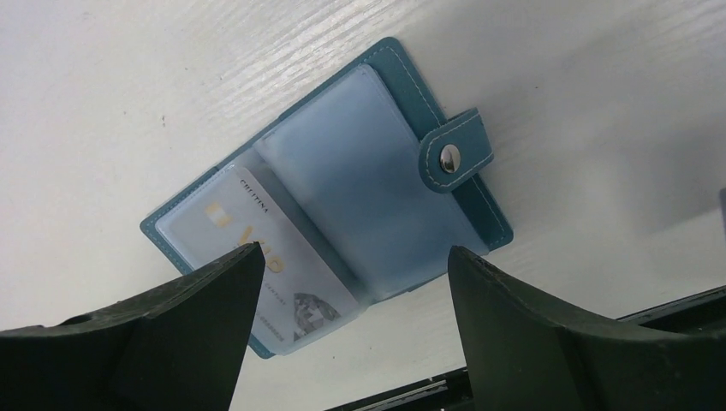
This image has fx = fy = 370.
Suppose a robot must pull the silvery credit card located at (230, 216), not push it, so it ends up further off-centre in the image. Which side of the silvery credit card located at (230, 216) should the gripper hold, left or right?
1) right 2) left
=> 2)
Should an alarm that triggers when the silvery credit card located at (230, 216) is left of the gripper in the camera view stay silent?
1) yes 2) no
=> 2)
